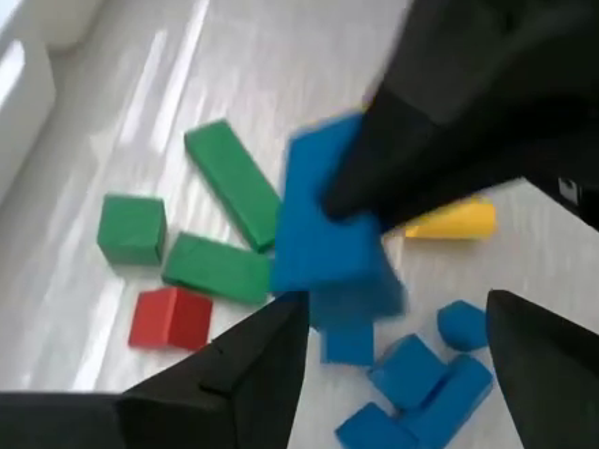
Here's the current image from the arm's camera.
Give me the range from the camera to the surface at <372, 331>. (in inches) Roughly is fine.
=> About 10 inches.
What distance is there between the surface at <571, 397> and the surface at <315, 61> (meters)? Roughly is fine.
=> About 0.33 meters.
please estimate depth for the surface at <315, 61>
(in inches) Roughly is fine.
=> About 14 inches.
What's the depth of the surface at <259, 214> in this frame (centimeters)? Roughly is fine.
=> About 28 centimeters.
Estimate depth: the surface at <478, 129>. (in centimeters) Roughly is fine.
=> About 10 centimeters.
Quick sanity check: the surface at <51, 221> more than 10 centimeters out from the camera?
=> Yes.
